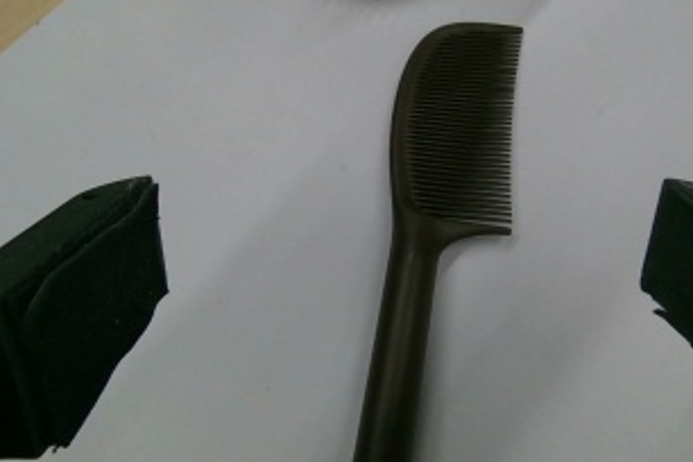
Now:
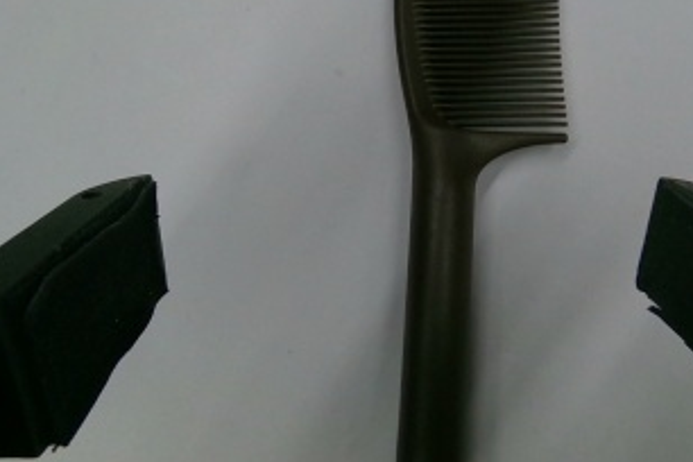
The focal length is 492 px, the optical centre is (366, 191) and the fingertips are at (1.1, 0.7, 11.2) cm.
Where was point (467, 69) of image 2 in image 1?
[441, 172]
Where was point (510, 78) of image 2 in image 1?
[472, 183]
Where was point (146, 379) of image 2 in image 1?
[132, 405]
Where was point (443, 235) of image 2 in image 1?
[410, 292]
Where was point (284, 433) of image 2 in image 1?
out of view
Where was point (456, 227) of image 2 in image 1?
[421, 287]
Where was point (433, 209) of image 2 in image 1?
[404, 273]
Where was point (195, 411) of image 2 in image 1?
[173, 438]
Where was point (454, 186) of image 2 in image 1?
[422, 256]
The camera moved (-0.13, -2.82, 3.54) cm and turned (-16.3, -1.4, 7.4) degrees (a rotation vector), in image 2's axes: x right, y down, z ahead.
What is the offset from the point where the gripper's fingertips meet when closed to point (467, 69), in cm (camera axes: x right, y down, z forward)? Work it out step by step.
Match in image 1: (441, 172)
Lens distortion: small
Without the rotation = (441, 172) rotated by (16.3, 1.4, -7.4) degrees = (445, 15)
Shift in y = 15 - 69 = -54 px
Pixels from centre = 15 - 191 = -176 px
Depth = (focal length · move down - pixels from centre · move ahead) / shift = (492 · (-2.82) - (-176) · 3.54) / (-54) = (-1387.44 - (-623.04)) / (-54) = -764.4 / (-54) = 14.2 cm
Right of the camera = (x - centre x) · depth / focal length = (467 - 366) · 14.2 / 492 = 2.9 cm
Down from the camera = (y - centre y) · depth / focal length = (69 - 191) · 14.2 / 492 = -3.5 cm
From the fingertips = (right, down, depth) - fingertips = (2.9, -3.5, 14.2) - (1.1, 0.7, 11.2) = (1.8, -4.2, 3.0) cm
Between the fingers? no
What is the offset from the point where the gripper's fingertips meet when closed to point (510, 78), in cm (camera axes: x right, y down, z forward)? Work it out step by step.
Match in image 1: (472, 183)
Lens distortion: small
Without the rotation = (472, 183) rotated by (16.3, 1.4, -7.4) degrees = (479, 23)
Shift in y = 23 - 78 = -55 px
Pixels from centre = 23 - 191 = -168 px
Depth = (focal length · move down - pixels from centre · move ahead) / shift = (492 · (-2.82) - (-168) · 3.54) / (-55) = (-1387.44 - (-594.72)) / (-55) = -792.72 / (-55) = 14.4 cm
Right of the camera = (x - centre x) · depth / focal length = (510 - 366) · 14.4 / 492 = 4.2 cm
Down from the camera = (y - centre y) · depth / focal length = (78 - 191) · 14.4 / 492 = -3.3 cm
From the fingertips = (right, down, depth) - fingertips = (4.2, -3.3, 14.4) - (1.1, 0.7, 11.2) = (3.1, -4.0, 3.2) cm
Between the fingers? no
